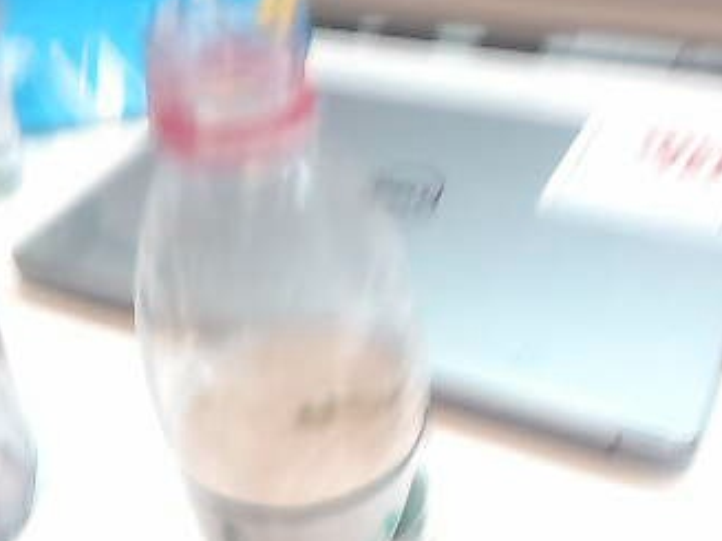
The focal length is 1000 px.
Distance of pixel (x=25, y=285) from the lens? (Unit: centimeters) 49.3 centimeters
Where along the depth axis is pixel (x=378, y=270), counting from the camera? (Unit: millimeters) 198 millimeters
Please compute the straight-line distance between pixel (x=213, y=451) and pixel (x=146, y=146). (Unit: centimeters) 37.5 centimeters
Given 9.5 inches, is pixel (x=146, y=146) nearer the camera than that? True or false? false
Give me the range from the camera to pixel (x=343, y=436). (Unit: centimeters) 20.0 centimeters
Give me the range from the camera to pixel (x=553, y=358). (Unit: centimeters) 39.1 centimeters
